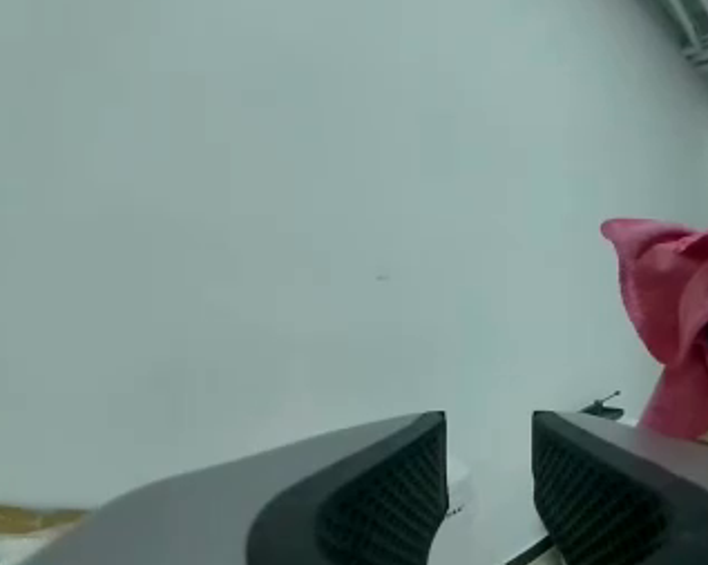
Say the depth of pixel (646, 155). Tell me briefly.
Pixel (646, 155) sits about 98.2 centimeters away.
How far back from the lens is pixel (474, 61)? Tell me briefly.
70.9 centimeters or so.
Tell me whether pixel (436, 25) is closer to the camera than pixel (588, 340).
yes
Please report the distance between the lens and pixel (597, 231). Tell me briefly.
89.1 centimeters from the camera.
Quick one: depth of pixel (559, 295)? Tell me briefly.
Close to 85.5 centimeters.
